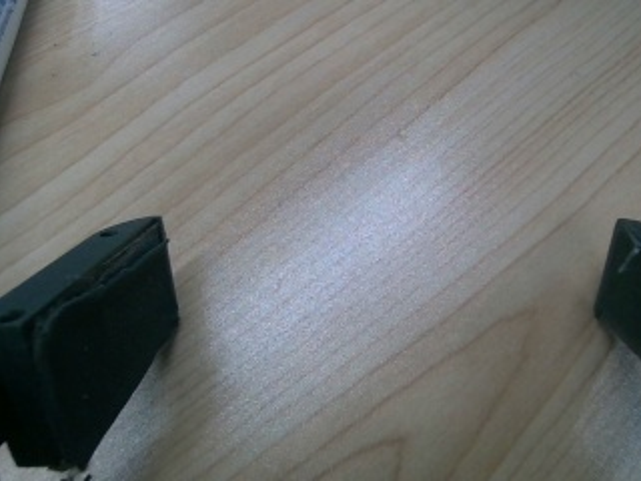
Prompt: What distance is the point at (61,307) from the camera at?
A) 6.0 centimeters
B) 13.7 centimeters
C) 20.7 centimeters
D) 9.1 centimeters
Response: A)

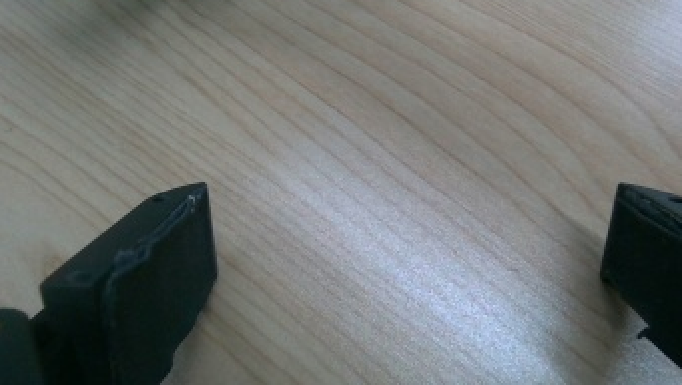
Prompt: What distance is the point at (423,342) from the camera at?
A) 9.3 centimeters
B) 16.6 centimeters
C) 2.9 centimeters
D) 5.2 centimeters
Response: A)

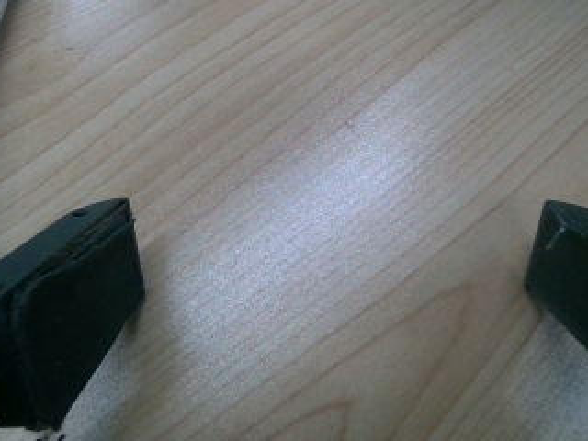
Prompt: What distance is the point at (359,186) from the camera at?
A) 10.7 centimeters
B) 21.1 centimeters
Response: A)

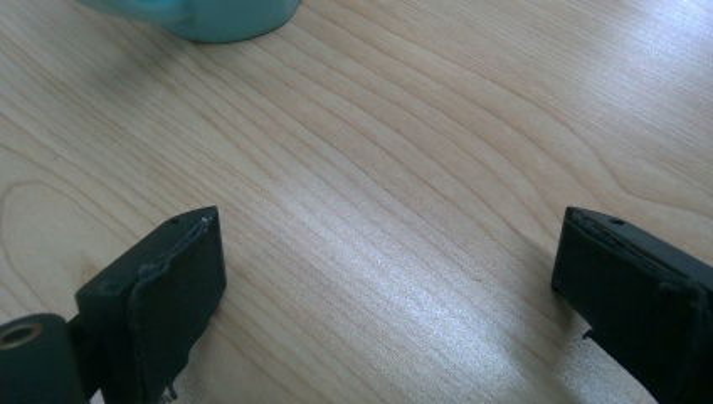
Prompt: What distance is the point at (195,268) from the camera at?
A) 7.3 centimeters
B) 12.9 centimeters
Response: A)

